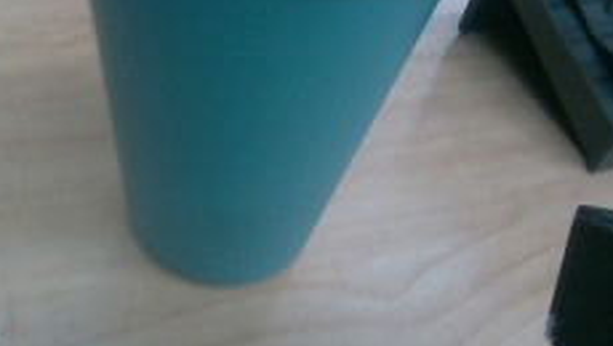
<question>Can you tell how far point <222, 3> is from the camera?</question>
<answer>9.2 centimetres</answer>
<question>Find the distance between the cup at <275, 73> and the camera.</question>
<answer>10.4 centimetres</answer>
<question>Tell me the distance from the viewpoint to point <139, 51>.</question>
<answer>10.6 centimetres</answer>
